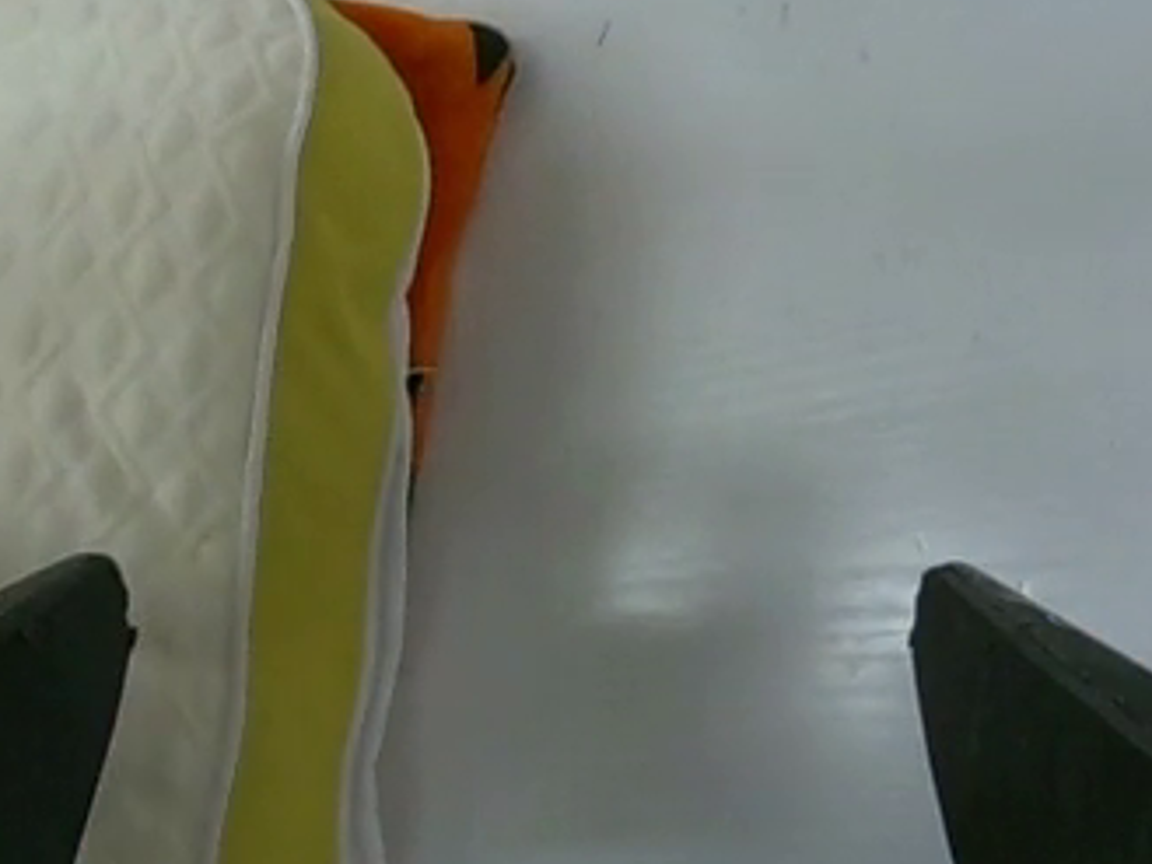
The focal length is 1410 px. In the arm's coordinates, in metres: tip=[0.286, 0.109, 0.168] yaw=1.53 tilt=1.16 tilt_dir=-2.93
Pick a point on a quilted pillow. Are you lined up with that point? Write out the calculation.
Quilted pillow: at (134, 183)
Spot straight below the gripper: (928, 659)
Gap right in the image ≈ -0.116 m
Gap up in the image ≈ 0.085 m
Image right, in the arm's axes = (cos(yaw), sin(yaw)) = (cos(1.53), sin(1.53)) = (0.041, 0.999)
Image up, in the arm's axes = (-sin(yaw), cos(yaw)) = (-0.999, 0.041)
Move = gap right × image right + gap up × image up = -0.116 × (0.041, 0.999) + 0.085 × (-0.999, 0.041) = (-0.090, -0.112) m
Target = tip + move = (0.286, 0.109) + (-0.090, -0.112) = (0.196, -0.003) m
Distance to move = √((-0.090)² + (-0.112)²) = 0.144 m
Lined up (within 0.02 m)? 0.144 ≥ 0.02, so no
